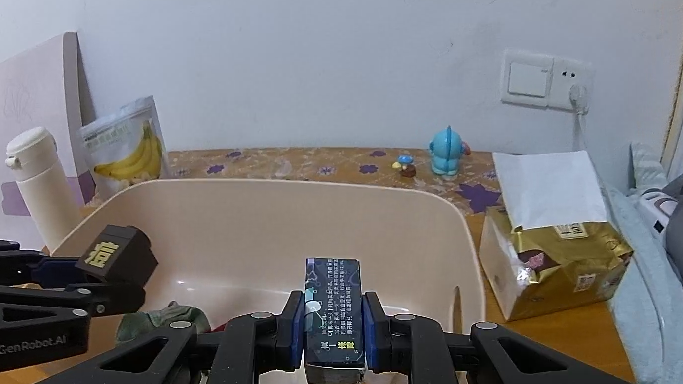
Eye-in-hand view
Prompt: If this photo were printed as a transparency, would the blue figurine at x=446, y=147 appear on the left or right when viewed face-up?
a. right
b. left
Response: a

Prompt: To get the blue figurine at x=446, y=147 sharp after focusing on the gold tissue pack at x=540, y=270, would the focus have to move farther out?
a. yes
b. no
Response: a

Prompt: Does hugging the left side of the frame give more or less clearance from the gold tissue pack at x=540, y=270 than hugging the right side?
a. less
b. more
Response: b

